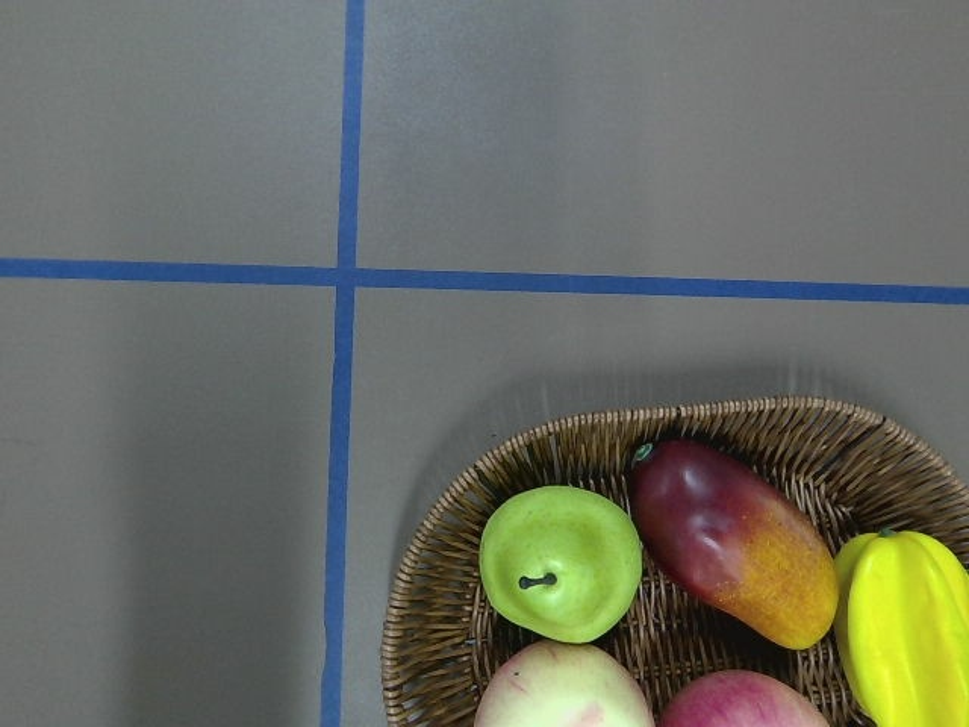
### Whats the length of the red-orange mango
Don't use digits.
Eleven centimetres

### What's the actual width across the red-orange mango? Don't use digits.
Six centimetres

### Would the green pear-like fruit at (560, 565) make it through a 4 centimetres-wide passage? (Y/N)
N

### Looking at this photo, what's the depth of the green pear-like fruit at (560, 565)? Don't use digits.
Thirty centimetres

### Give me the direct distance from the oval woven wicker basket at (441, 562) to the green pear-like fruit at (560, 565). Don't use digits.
Seven centimetres

